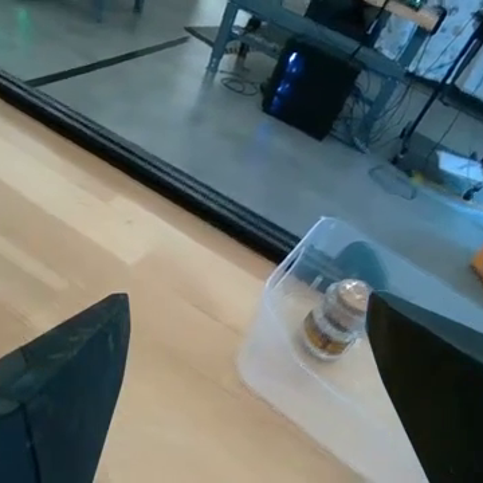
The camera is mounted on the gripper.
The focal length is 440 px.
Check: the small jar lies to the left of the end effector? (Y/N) N
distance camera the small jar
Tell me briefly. Roughly 327 mm from the viewpoint.
